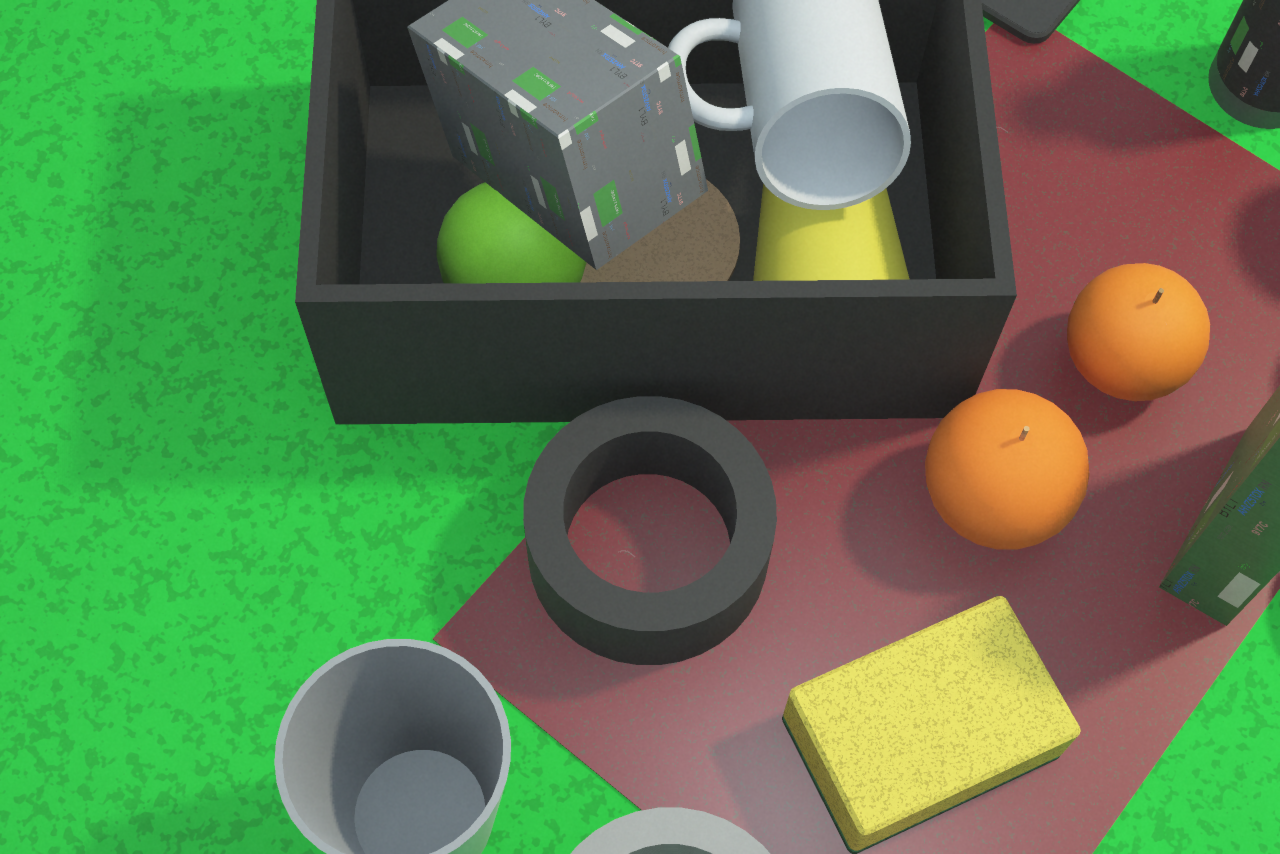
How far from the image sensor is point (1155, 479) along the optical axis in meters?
0.847

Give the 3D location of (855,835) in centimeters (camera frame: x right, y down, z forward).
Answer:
(8.9, 16.9, 74.5)

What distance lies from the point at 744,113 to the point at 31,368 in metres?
0.364

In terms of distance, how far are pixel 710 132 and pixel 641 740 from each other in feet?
1.047

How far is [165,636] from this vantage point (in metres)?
0.810

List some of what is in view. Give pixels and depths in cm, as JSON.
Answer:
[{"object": "box", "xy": [564, 116], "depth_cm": 73.1}]

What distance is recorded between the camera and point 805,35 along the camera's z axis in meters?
0.785

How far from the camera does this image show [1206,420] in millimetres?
861

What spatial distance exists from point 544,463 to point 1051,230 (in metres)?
0.295

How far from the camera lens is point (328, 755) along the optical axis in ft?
2.397

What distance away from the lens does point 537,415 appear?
0.849 meters

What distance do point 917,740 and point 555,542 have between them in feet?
0.573

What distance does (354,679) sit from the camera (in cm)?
71.0

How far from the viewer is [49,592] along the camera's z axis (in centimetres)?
81.8

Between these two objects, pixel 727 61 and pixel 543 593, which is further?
pixel 727 61

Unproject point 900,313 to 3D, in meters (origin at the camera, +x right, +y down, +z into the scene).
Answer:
(0.110, -0.048, 0.763)

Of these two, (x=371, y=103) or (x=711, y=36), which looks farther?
(x=371, y=103)

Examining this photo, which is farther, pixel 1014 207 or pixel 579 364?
pixel 1014 207
